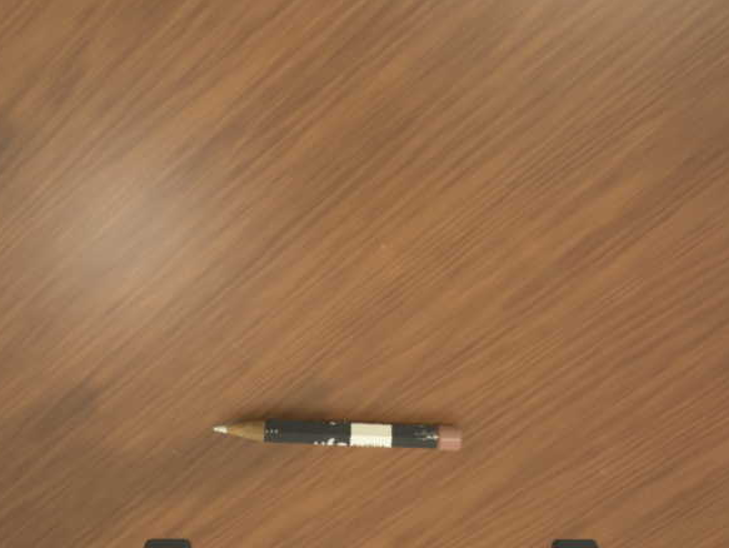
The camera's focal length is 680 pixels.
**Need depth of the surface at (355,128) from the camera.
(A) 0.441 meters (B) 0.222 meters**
B

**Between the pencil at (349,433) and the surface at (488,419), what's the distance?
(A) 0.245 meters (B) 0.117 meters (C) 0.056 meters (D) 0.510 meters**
C

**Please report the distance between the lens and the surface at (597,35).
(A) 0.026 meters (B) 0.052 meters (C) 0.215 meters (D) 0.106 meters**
C

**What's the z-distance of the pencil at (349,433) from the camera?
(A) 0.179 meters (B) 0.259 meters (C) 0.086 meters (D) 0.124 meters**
B

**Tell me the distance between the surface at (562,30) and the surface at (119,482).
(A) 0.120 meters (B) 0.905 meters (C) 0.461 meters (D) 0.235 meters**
D

